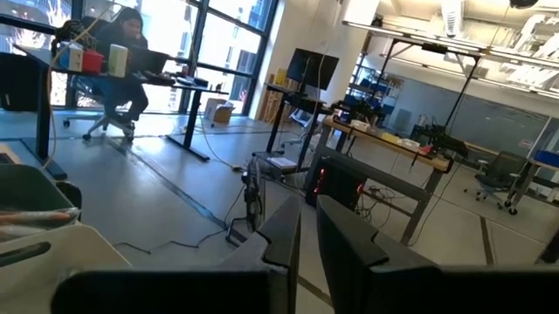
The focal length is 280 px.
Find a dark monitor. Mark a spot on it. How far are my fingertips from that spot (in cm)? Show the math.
Where the fingertips would meet: at (312, 204), depth ≈ 10.9 cm
Dark monitor: at (303, 68), depth ≈ 308.7 cm
Ahead = object depth − fingertip depth = 308.7 − 10.9 = 297.8 cm
Right of the fingertips ≈ 19.2 cm
Down from the fingertips ≈ -98.2 cm
Distance = √(ahead² + right² + down²) = √(297.8² + 19.2² + (-98.2)²) = 314.2 cm
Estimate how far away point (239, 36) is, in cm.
476.5
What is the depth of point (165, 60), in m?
2.492
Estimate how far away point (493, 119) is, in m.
4.509
